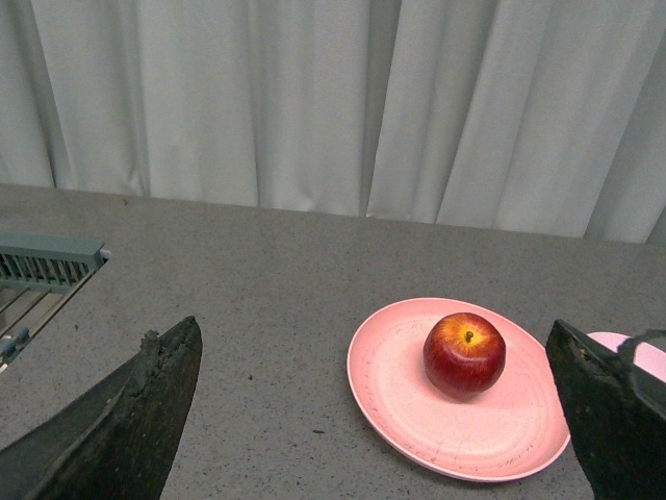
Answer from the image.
Compute the distance along the gripper's forward axis from the finger tips to the apple at <463, 348>. The forward distance from the fingertips along the gripper's axis to the apple at <463, 348> is 21.7 cm.
Along the tool's pointing axis, how far past the tip is the plate at <501, 436>? Projected onto the approach axis, the distance from the fingertips to the plate at <501, 436> comes to 17.4 cm.
How far up or down in the gripper frame must the TCP shift to be aligned with the plate at <501, 436>? Relative to where the jaws point in the wrist view, the plate at <501, 436> is 27.7 cm down.
Is the plate at <501, 436> on the left or right of the gripper as seen in the photo? With the gripper as reference, the plate at <501, 436> sits to the right.
Need to align with the apple at <463, 348>: what's my horizontal and vertical correction? Lining up the fingers on the apple at <463, 348> means moving them 11.4 cm to the right and 20.4 cm down.
